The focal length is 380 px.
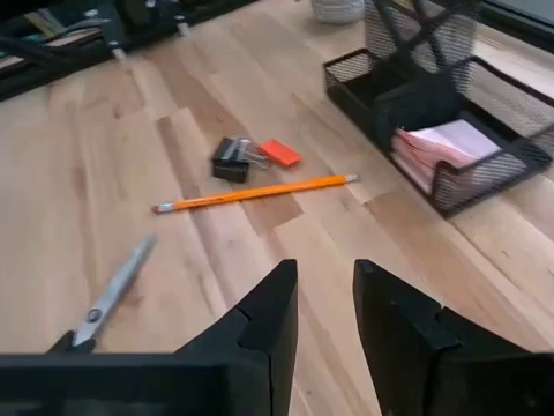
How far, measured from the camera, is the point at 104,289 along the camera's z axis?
312 millimetres

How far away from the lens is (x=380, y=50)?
1.232 feet

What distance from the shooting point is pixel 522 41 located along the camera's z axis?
413 millimetres

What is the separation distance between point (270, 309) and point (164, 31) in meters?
0.636

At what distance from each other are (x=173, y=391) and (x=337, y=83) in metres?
0.374

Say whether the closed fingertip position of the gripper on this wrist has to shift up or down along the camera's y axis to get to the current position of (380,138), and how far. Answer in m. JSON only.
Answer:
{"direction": "up", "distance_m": 0.082}

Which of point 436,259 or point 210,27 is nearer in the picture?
point 436,259

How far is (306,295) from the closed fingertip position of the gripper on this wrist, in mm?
165

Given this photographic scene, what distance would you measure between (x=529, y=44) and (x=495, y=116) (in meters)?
0.153

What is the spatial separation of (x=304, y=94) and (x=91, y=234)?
0.871ft

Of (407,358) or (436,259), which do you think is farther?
(436,259)

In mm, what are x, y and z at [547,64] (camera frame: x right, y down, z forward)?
(283, -151, 378)

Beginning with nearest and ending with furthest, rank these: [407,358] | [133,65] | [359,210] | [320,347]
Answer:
[407,358] < [320,347] < [359,210] < [133,65]

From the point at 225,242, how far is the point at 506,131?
0.261 meters

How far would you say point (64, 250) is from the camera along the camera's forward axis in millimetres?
353

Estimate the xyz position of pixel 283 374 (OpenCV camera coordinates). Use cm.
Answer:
(0.1, 3.3, 7.3)

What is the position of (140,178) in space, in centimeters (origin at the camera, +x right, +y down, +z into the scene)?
(-14.0, -3.0, 39.6)

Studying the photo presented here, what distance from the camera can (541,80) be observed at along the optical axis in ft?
1.186

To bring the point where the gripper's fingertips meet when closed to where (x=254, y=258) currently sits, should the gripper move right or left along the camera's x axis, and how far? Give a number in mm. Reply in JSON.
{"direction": "left", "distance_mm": 34}

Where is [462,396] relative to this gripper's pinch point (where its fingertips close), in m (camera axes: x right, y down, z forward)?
(0.009, 0.007, -0.058)

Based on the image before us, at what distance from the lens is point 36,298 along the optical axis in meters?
0.323

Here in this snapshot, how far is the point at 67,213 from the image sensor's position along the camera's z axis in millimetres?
387

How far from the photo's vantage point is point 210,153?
398mm

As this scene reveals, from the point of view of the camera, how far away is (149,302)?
29.5cm

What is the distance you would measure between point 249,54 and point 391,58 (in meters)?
0.227

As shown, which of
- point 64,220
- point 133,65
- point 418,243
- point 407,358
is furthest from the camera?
point 133,65
